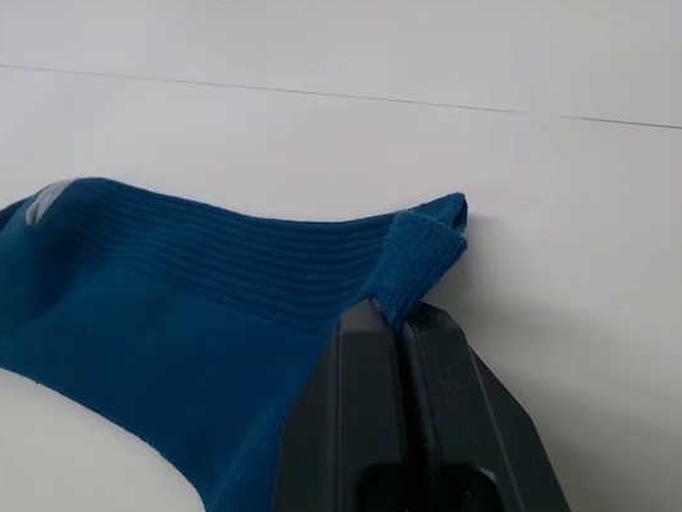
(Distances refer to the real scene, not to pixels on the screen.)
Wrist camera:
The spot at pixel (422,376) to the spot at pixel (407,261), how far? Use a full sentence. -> The actual distance between the spot at pixel (422,376) and the spot at pixel (407,261) is close to 0.034 meters.
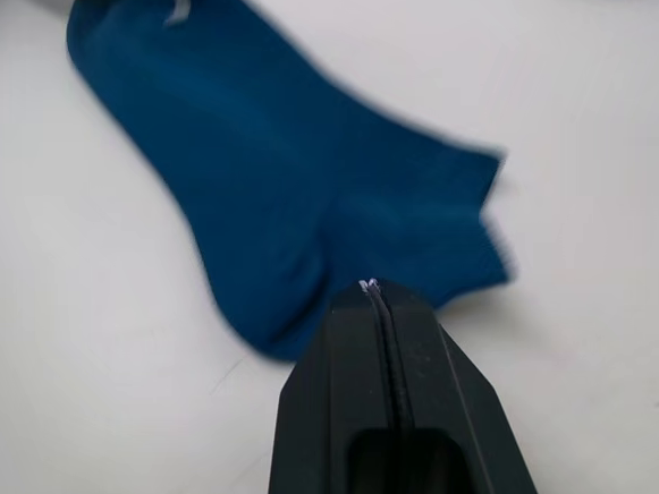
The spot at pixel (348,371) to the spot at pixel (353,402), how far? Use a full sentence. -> The actual distance between the spot at pixel (348,371) and the spot at pixel (353,402) is close to 0.005 meters.
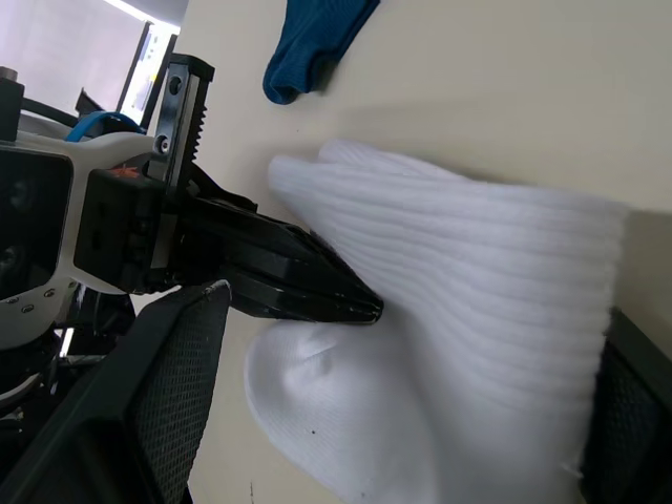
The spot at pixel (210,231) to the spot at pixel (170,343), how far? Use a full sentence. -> The actual distance between the spot at pixel (210,231) and the spot at pixel (170,343) is close to 0.074 meters.
